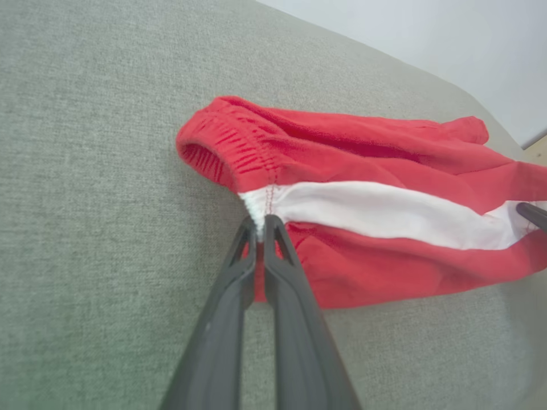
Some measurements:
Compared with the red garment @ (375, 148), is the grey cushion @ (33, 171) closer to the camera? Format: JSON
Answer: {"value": true}
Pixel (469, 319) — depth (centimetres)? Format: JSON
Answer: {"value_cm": 20.9}
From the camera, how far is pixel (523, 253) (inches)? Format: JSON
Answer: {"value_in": 9.4}
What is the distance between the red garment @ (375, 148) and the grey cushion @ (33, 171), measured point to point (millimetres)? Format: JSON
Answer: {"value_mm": 195}
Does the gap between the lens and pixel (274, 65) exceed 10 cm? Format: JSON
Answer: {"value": true}
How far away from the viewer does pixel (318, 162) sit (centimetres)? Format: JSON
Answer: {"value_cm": 14.3}
